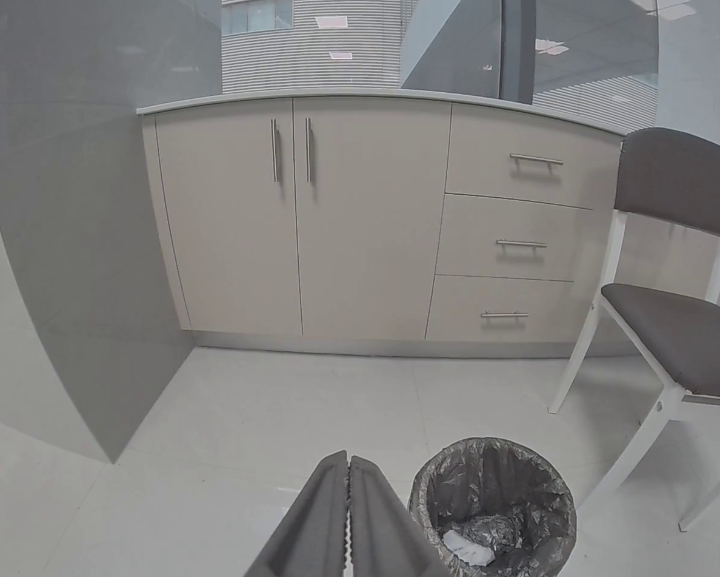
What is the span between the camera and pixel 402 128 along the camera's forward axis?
2.290 ft

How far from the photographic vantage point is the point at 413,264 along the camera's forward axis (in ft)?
2.783

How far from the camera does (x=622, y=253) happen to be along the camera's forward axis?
2.688 feet

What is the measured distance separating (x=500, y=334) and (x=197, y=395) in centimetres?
95.1

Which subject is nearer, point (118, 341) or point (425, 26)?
point (118, 341)

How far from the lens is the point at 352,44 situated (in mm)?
1012

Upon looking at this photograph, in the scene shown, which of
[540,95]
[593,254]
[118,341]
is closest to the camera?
[118,341]

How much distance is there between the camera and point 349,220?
0.796 metres

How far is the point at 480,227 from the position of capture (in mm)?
799

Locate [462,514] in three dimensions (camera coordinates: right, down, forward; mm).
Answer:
(171, 367, 429)

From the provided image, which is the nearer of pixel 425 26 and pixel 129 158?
pixel 129 158

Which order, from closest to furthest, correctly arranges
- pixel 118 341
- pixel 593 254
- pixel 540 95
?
pixel 118 341, pixel 593 254, pixel 540 95

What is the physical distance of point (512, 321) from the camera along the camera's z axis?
0.924 metres

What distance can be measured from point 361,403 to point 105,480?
0.704 metres

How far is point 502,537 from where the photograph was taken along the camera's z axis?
1.220 ft

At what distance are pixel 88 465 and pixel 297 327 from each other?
0.704 metres

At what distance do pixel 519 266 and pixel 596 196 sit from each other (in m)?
0.303

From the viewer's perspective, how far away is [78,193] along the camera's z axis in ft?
1.605

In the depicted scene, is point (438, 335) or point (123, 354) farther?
point (438, 335)

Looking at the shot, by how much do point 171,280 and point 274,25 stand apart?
1.043 m

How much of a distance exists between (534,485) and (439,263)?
0.582m

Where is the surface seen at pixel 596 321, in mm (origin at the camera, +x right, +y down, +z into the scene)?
(587, 79, 668)

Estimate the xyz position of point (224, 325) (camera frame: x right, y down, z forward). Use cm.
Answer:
(-43.1, 11.7, 93.9)
